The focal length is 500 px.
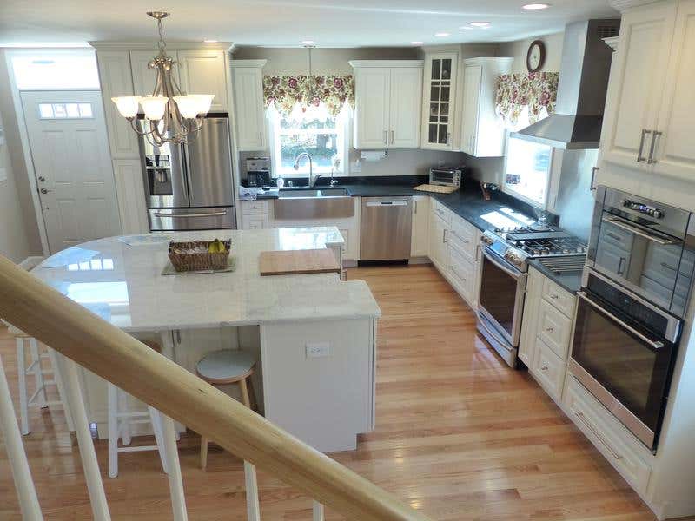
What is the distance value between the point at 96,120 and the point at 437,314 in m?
4.42

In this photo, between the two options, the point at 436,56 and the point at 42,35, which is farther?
the point at 436,56

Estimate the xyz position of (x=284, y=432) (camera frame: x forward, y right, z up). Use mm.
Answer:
(678, -85, -234)

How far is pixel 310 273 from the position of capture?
3.16m

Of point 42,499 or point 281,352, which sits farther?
point 281,352

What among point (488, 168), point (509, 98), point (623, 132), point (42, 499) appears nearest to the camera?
point (42, 499)

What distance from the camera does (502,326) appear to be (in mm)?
3859

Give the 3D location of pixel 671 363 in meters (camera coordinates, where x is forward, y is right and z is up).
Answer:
(2.25, 1.46, -0.46)

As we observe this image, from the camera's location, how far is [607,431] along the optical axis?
8.94 ft

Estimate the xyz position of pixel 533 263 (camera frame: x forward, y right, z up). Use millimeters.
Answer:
(3373, 1258, -21)

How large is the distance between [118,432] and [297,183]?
379 centimetres

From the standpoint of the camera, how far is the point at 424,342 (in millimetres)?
4148

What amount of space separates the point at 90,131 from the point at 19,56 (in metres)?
0.99

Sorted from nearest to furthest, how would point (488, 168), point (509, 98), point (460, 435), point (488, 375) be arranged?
1. point (460, 435)
2. point (488, 375)
3. point (509, 98)
4. point (488, 168)

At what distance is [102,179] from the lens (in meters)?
5.91

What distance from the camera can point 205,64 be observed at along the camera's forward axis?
490cm

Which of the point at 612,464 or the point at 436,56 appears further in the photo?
the point at 436,56

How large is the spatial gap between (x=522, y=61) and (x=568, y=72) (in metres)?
1.21

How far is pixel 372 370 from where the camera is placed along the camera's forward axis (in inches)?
108

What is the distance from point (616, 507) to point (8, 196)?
20.5 ft

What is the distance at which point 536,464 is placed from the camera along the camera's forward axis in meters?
2.81

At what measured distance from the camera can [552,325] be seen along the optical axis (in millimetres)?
3209

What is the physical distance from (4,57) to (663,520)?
6.87 m
